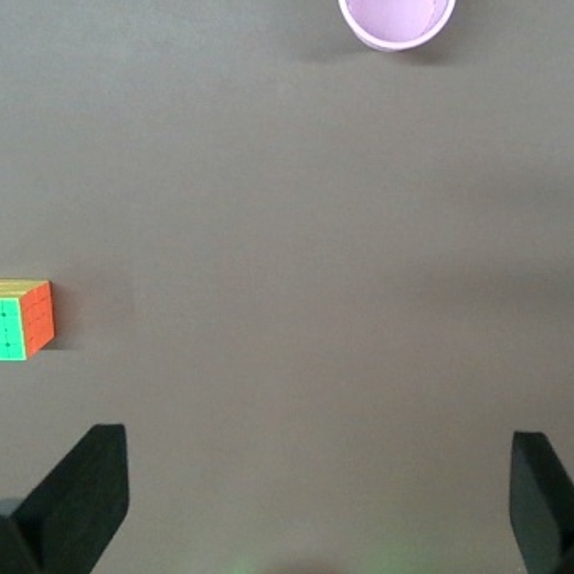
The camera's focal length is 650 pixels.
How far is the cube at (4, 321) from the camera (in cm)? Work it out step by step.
Real size ~ 7.5 cm
Edge pixels: (4, 280), (4, 359)
Apparent size = 359 - 280 = 79 px
Distance from the camera = focal length * real size / apparent size = 650 * 7.5 / 79 = 61.7 cm
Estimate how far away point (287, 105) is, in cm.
60.1
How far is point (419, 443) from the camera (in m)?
0.672
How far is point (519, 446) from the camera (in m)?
0.143
